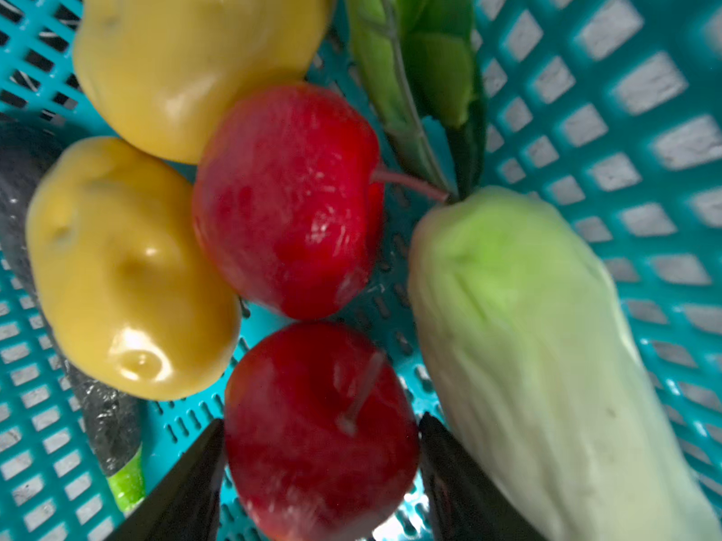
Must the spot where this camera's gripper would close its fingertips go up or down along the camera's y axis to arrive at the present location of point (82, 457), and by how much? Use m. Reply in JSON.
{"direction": "down", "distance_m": 0.033}

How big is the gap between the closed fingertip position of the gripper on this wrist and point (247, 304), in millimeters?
63

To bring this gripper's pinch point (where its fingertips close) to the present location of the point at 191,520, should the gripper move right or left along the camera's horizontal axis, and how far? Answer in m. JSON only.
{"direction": "left", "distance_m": 0.026}

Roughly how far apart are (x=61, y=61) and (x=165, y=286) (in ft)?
0.338

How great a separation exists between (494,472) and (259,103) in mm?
101

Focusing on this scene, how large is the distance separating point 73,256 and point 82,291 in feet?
0.035

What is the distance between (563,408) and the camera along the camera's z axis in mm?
70

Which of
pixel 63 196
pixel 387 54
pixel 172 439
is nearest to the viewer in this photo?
pixel 387 54

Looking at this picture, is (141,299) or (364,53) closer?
(364,53)

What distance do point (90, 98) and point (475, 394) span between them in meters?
0.139

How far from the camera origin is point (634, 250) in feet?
0.238

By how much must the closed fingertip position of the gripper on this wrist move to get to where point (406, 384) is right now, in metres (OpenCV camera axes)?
(0.030, -0.005, 0.030)

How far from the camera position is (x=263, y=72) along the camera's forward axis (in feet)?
0.275

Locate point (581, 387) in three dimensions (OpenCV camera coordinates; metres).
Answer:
(0.045, 0.023, 0.070)

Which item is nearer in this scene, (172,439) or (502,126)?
(502,126)

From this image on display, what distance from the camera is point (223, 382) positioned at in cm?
13.8

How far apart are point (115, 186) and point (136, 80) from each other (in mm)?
31

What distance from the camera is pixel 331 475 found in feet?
0.238

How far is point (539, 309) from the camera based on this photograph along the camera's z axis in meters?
0.070

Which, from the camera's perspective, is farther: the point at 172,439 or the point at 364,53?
the point at 172,439

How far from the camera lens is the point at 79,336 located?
0.287 ft

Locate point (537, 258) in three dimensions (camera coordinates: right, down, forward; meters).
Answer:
(0.038, -0.003, 0.071)

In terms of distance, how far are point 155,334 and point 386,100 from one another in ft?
0.306

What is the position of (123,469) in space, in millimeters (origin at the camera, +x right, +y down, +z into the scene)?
(-108, 85, 127)

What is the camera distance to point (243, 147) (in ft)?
0.227

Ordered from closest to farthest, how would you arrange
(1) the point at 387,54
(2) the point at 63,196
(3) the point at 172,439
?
(1) the point at 387,54
(2) the point at 63,196
(3) the point at 172,439

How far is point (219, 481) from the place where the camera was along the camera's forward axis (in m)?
0.084
